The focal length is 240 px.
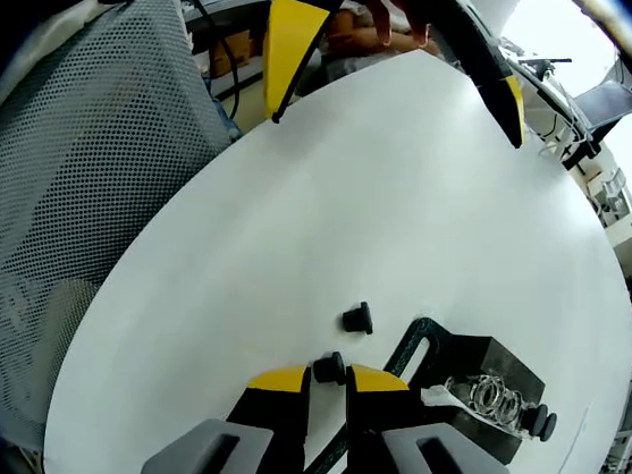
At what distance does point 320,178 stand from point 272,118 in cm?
10.3

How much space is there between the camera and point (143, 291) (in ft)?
0.401

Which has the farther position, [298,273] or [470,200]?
[470,200]

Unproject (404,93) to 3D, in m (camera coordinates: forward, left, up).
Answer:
(0.246, -0.108, 0.181)

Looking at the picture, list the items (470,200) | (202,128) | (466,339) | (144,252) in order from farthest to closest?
(470,200) > (202,128) > (144,252) > (466,339)

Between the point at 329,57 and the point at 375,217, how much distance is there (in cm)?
75.1

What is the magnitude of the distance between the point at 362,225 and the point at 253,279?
0.079 meters

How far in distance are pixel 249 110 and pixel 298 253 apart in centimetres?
136.2

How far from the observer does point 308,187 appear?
16.5cm

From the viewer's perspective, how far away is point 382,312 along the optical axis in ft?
0.446

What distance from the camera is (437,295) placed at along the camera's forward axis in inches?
5.68

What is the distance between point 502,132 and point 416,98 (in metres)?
0.167

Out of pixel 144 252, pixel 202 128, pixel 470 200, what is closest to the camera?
pixel 144 252

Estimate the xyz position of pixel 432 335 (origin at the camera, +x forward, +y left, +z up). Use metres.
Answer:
(0.128, -0.073, -0.060)

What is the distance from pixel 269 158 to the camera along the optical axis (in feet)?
0.568

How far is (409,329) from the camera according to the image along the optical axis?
13.2 cm

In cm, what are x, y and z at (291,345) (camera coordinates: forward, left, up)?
(12.2, 1.4, -6.0)

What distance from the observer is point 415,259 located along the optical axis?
0.502 ft

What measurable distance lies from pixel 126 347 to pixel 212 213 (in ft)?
0.357

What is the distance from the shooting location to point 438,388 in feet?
0.289

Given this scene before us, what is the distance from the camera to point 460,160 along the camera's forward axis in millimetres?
207

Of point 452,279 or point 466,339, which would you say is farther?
point 452,279

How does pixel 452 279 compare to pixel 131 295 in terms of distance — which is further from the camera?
pixel 452 279
